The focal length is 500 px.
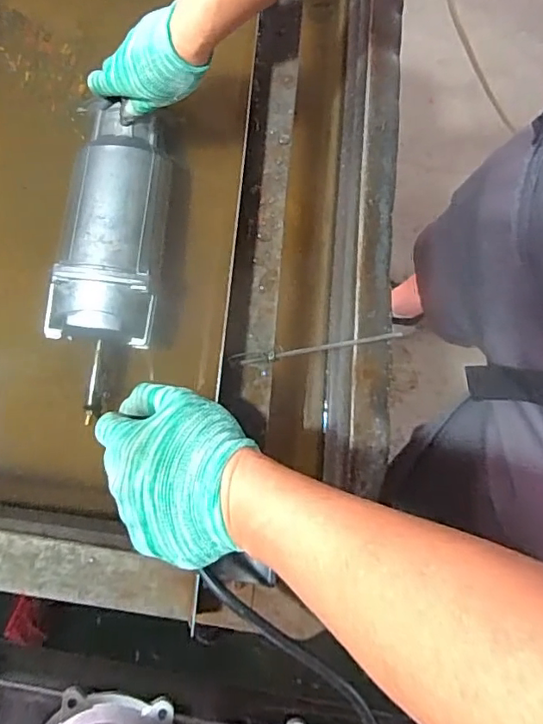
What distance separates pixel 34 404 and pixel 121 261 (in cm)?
21.0

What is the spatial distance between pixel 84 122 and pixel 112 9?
18.0 cm

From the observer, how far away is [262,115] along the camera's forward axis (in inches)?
18.02

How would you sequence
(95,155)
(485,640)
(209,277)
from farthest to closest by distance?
(209,277) > (95,155) > (485,640)

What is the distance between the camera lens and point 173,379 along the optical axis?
0.60 meters

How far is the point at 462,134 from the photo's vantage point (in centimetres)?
140.5

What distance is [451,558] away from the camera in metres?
0.24

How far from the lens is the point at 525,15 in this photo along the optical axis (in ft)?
4.84

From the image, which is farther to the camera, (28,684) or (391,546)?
(28,684)

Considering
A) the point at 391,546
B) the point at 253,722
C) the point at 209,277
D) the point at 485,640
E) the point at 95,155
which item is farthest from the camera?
the point at 209,277

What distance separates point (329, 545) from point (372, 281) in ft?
0.87

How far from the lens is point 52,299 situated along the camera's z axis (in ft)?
1.70

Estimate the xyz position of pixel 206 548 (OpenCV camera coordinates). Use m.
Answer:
(-0.052, 0.117, 0.375)

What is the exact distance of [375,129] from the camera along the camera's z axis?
1.574ft

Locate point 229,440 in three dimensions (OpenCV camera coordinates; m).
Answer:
(-0.036, 0.047, 0.372)

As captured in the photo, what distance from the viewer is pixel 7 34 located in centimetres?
54.3

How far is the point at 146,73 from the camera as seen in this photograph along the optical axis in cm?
41.2

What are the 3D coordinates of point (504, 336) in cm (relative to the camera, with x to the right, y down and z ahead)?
(22.0, -4.1, 55.5)

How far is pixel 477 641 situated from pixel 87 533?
330 mm

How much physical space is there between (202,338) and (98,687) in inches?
13.07

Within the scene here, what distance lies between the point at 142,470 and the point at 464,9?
1.70 meters

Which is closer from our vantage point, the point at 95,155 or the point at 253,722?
the point at 253,722

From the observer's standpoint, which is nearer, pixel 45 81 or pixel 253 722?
pixel 253 722
